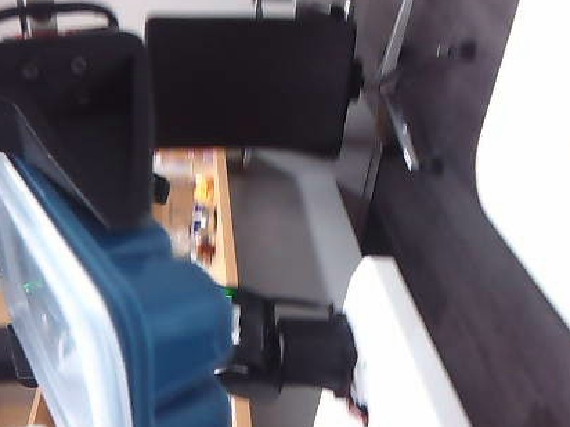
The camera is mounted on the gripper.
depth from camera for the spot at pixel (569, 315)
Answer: Roughly 40 cm
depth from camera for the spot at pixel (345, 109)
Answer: Roughly 219 cm
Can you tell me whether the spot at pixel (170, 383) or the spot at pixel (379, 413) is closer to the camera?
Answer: The spot at pixel (170, 383)
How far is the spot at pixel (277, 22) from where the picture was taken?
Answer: Roughly 204 cm
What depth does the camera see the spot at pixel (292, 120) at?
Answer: Roughly 217 cm
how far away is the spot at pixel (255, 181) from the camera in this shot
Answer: Roughly 287 cm
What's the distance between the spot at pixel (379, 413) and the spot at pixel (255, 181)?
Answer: Roughly 242 cm
